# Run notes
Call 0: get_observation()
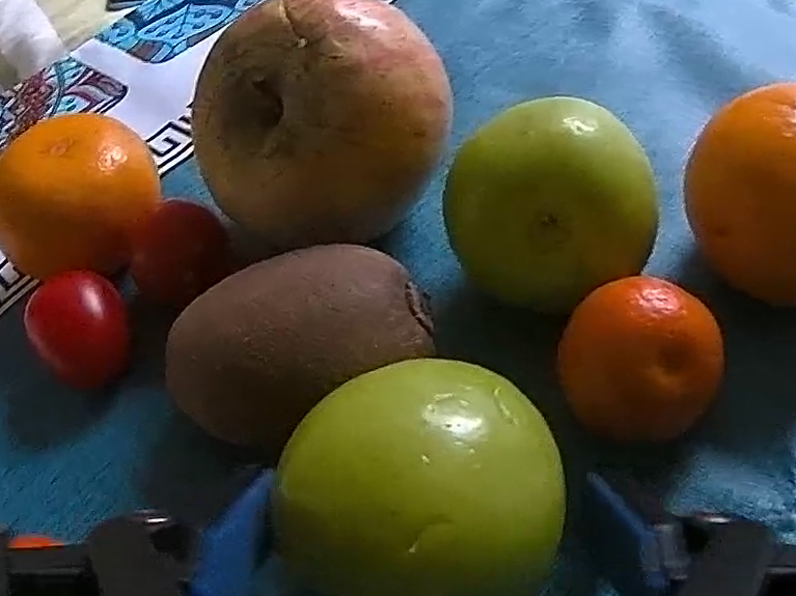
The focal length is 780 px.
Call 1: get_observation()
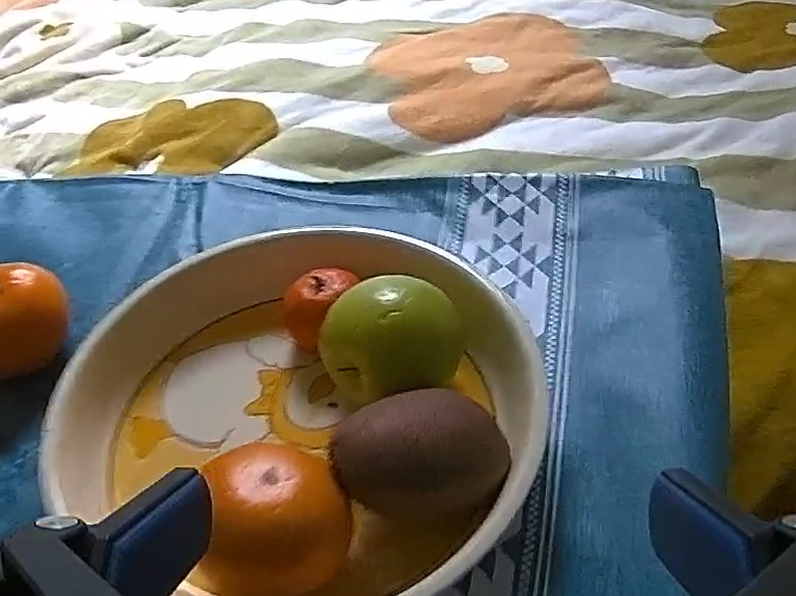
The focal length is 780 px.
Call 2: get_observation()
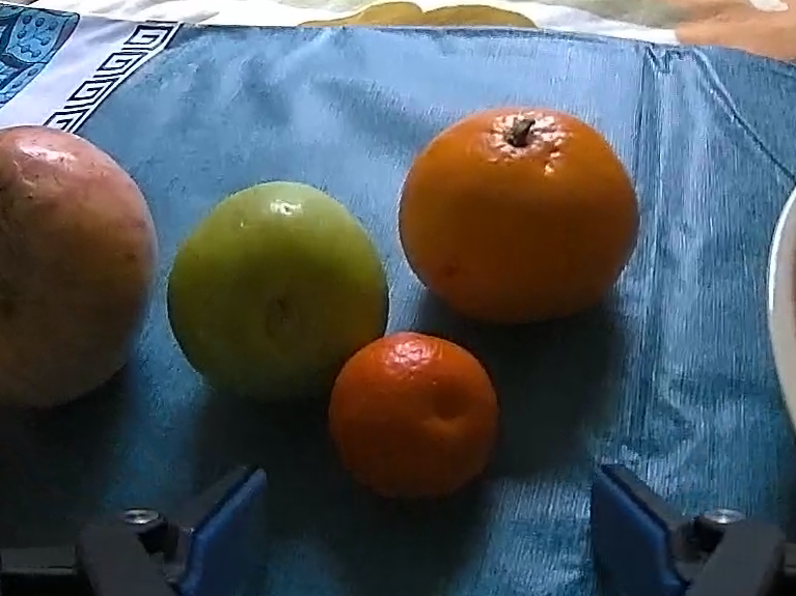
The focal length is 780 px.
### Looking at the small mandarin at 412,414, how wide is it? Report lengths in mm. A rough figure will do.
36

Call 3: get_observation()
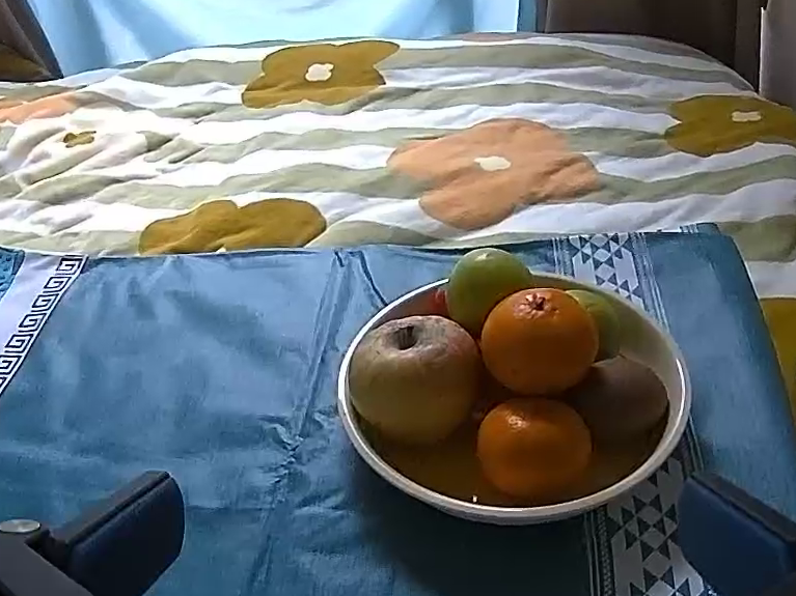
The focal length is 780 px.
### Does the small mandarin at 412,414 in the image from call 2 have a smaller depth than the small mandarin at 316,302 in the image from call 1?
yep

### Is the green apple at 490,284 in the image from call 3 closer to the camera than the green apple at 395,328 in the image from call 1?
nope

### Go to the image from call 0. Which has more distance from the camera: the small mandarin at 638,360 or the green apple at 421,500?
small mandarin

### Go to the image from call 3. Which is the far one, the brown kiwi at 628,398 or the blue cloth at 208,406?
blue cloth

